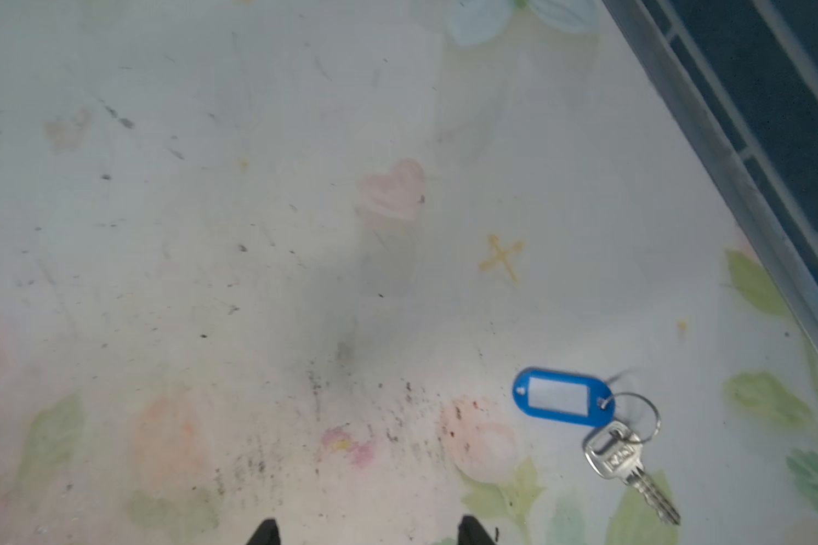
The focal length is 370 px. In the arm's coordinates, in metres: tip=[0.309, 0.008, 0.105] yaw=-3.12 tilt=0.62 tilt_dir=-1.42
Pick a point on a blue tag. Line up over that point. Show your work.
Blue tag: pixel (554, 396)
Where the gripper would land: (377, 461)
Offset right in the image ≈ 0.089 m
Offset up in the image ≈ 0.030 m
Image right, in the arm's axes = (cos(yaw), sin(yaw)) = (cos(-3.12), sin(-3.12)) = (-1.000, -0.022)
Image up, in the arm's axes = (-sin(yaw), cos(yaw)) = (0.022, -1.000)
Move = offset right × image right + offset up × image up = 0.089 × (-1.000, -0.022) + 0.030 × (0.022, -1.000) = (-0.088, -0.032) m
Goal = tip + move = (0.309, 0.008) + (-0.088, -0.032) = (0.221, -0.024) m
Distance to move = √((-0.088)² + (-0.032)²) = 0.094 m
Lined up before the move (within 0.02 m)? 0.094 ≥ 0.02, so no
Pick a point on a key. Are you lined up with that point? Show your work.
Key: pixel (612, 455)
Where the gripper would land: (377, 461)
Offset right in the image ≈ 0.116 m
Offset up in the image ≈ 0.003 m
Image right, in the arm's axes = (cos(yaw), sin(yaw)) = (cos(-3.12), sin(-3.12)) = (-1.000, -0.022)
Image up, in the arm's axes = (-sin(yaw), cos(yaw)) = (0.022, -1.000)
Move = offset right × image right + offset up × image up = 0.116 × (-1.000, -0.022) + 0.003 × (0.022, -1.000) = (-0.116, -0.006) m
Goal = tip + move = (0.309, 0.008) + (-0.116, -0.006) = (0.193, 0.002) m
Distance to move = √((-0.116)² + (-0.006)²) = 0.116 m
Lined up (within 0.02 m)? 0.116 ≥ 0.02, so no
